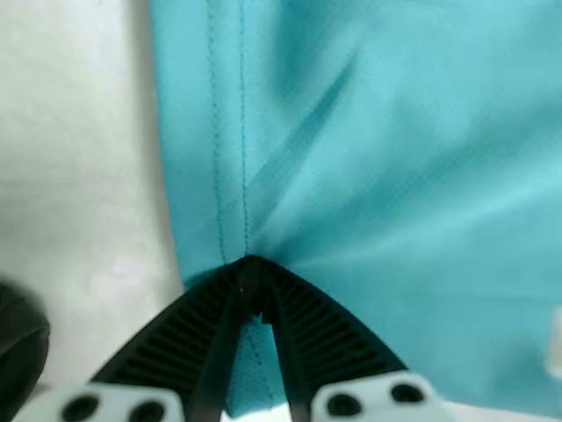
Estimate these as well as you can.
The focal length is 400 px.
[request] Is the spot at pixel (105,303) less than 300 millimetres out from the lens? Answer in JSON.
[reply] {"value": true}
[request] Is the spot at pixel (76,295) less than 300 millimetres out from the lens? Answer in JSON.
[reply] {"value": true}
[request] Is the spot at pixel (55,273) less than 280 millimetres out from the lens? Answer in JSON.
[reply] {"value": true}
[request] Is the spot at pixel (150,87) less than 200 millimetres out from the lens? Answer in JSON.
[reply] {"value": true}
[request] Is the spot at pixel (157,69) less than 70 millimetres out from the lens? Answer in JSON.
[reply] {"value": false}
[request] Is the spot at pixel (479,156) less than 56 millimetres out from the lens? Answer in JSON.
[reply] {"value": false}
